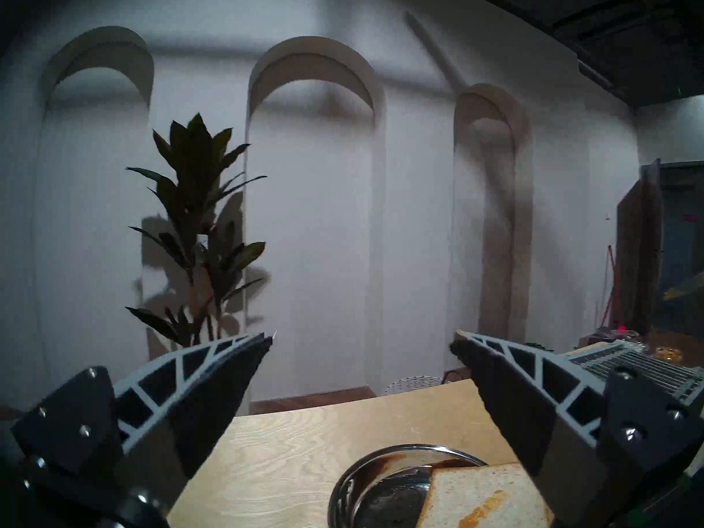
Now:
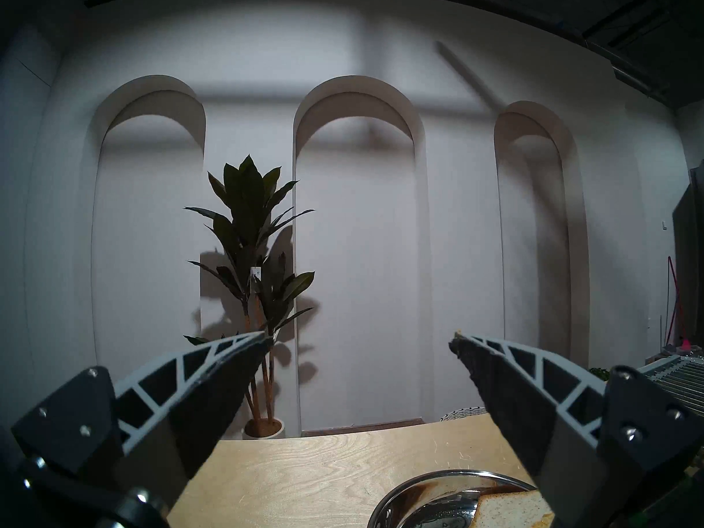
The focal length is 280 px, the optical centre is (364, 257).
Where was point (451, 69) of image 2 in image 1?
[418, 42]
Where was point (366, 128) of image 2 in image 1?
[325, 93]
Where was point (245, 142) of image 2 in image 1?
[195, 99]
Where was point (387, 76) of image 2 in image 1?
[352, 41]
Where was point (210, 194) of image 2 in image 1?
[154, 154]
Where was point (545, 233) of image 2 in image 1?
[493, 215]
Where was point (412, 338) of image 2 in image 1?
[362, 310]
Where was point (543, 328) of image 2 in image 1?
[484, 306]
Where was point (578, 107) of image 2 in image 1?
[537, 96]
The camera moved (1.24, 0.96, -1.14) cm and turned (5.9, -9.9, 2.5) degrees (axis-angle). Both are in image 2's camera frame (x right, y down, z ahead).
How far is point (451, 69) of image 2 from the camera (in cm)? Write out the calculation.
Match in image 1: (418, 42)
Lens distortion: too large to triangulate
Depth ≈ 176.3 cm
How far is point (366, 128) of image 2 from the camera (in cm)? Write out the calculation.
Match in image 1: (325, 93)
Lens distortion: small
Corrected for the turn = (325, 93) rotated by (-5.9, 9.9, -2.5) degrees = (368, 132)
Shift in y = 132 - 128 = 4 px, too small to triangulate
Depth ≈ 182.9 cm
